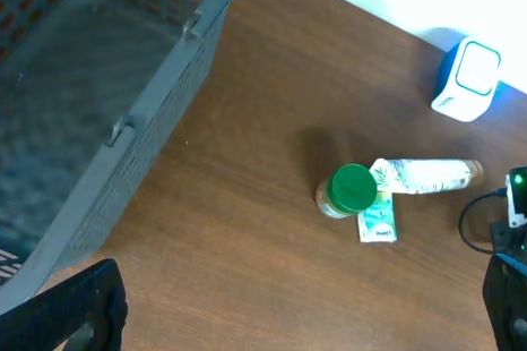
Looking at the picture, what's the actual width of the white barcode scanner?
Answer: around 4.1 inches
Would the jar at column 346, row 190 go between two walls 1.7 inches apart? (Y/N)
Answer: N
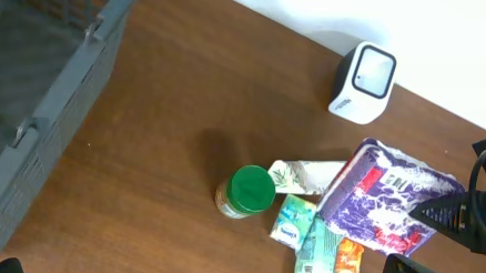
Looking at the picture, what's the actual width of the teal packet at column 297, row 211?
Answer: around 2.0 inches
